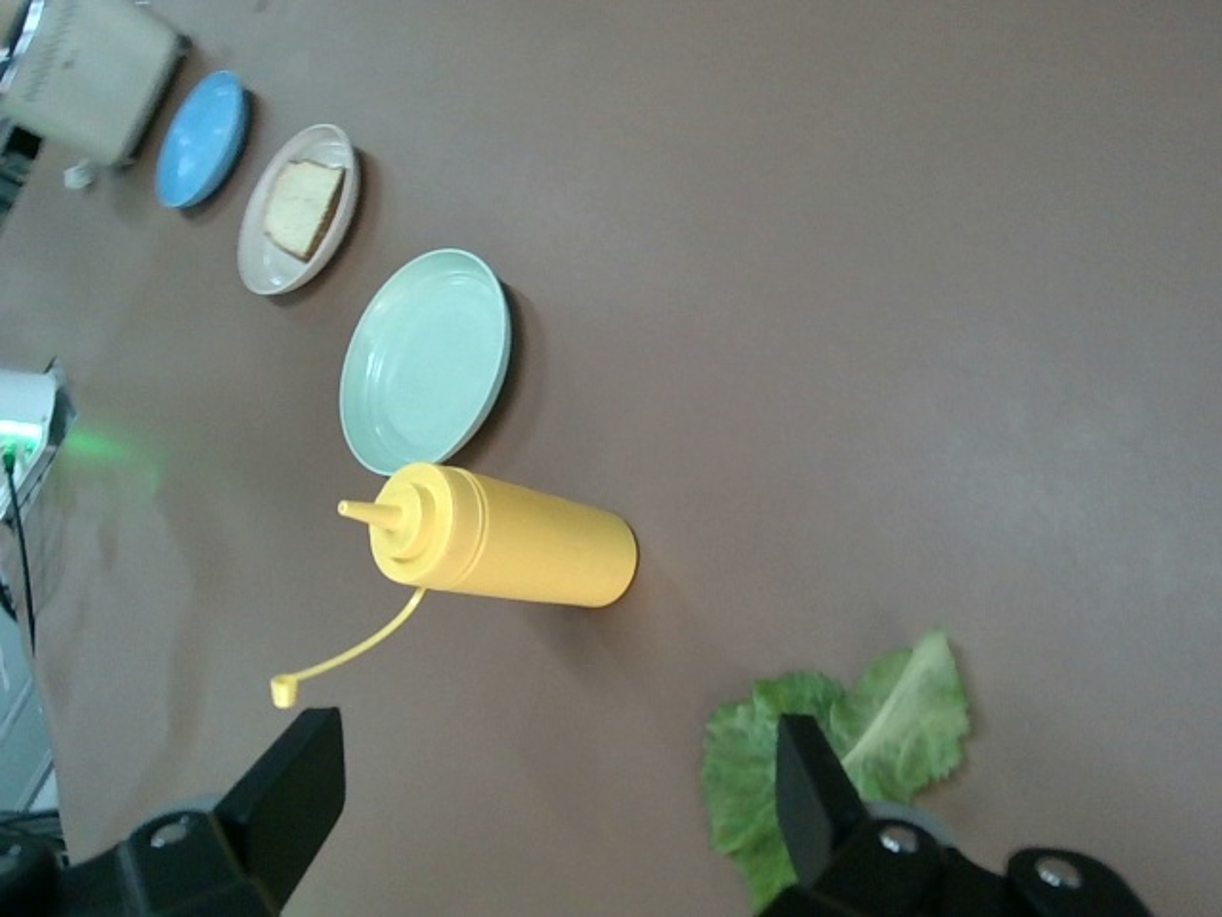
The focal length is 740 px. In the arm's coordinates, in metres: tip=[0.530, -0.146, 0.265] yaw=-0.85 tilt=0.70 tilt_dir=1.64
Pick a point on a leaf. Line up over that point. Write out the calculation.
Leaf: pixel (898, 730)
Where the gripper would land: (876, 697)
Gap right in the image ≈ 0.009 m
Gap up in the image ≈ -0.015 m
Image right, in the arm's axes = (cos(yaw), sin(yaw)) = (cos(-0.85), sin(-0.85)) = (0.660, -0.751)
Image up, in the arm's axes = (-sin(yaw), cos(yaw)) = (0.751, 0.660)
Move = gap right × image right + gap up × image up = 0.009 × (0.660, -0.751) + (-0.015) × (0.751, 0.660) = (-0.005, -0.017) m
Goal = tip + move = (0.530, -0.146) + (-0.005, -0.017) = (0.525, -0.163) m
Distance to move = √((-0.005)² + (-0.017)²) = 0.018 m
Already lined up (within 0.02 m)? 0.018 < 0.02, so yes
